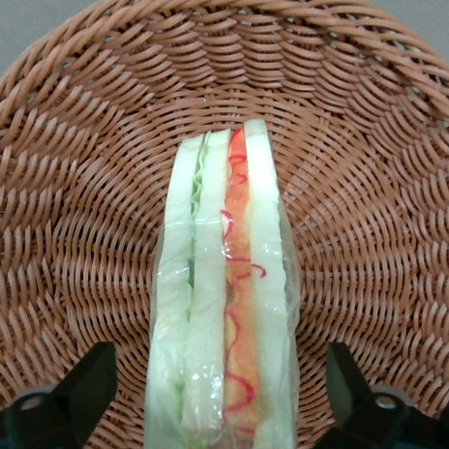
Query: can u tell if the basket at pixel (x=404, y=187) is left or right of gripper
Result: right
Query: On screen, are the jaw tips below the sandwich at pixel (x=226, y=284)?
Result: yes
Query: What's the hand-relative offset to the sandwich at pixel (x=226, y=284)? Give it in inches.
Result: right by 0.1 in, up by 1.5 in, back by 0.9 in
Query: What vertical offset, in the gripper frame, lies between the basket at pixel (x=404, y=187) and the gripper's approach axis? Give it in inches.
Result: up by 2.7 in
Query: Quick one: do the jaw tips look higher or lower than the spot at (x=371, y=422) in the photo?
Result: higher
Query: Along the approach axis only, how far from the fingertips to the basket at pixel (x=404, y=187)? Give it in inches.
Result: 2.4 in
